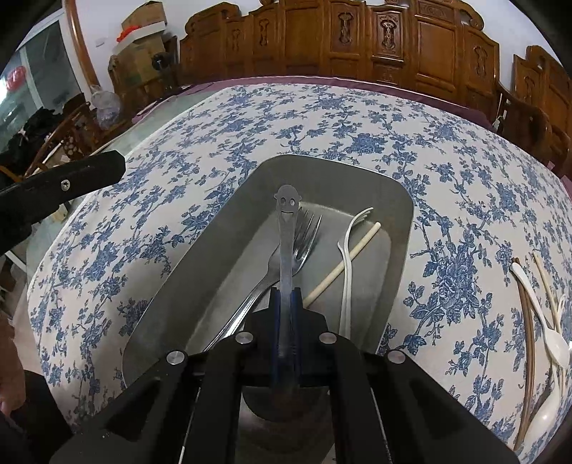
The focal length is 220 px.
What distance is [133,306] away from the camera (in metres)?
0.168

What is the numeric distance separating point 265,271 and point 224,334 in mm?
59

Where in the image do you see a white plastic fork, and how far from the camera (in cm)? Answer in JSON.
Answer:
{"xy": [346, 264], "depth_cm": 15.9}

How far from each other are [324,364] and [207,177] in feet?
0.841

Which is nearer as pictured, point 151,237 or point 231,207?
point 231,207

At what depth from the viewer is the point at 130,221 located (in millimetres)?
241

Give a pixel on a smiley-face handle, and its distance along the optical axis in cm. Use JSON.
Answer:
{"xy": [286, 221], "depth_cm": 15.7}

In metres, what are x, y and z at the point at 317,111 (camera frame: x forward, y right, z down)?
(0.342, 0.059, -0.230)

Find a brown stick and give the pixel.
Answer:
[529,339]

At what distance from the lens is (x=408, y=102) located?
1.201 ft

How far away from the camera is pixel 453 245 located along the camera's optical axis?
162 mm

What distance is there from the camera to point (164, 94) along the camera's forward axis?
1201 millimetres

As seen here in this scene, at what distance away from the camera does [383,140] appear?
27.0 cm

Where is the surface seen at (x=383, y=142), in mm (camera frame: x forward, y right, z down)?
(265, 137, -137)

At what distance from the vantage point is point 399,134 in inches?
10.99

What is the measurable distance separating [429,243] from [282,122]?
0.953ft

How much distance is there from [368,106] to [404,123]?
86 mm

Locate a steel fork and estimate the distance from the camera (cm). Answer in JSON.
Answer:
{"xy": [304, 243], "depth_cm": 18.0}

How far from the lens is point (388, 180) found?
0.477 feet

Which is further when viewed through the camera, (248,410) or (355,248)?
(355,248)

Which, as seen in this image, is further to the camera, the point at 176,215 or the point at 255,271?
the point at 176,215

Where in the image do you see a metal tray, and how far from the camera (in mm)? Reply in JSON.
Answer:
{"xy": [400, 200], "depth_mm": 142}
